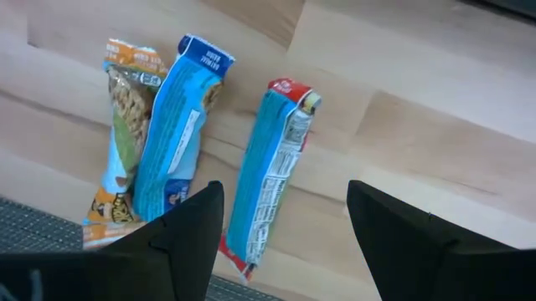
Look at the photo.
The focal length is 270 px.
* **the blue-and-red granola bar width, estimated (centimetres):** 2.9
